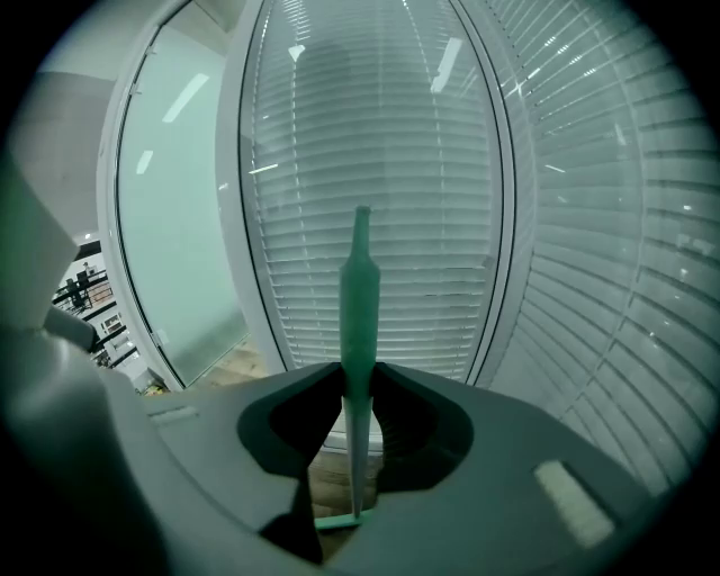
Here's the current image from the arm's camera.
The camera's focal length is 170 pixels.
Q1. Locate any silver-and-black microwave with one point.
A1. I can't tell, because I don't see any silver-and-black microwave.

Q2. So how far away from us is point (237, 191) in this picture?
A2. 217 millimetres

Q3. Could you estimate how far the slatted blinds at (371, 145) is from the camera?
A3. 208 millimetres

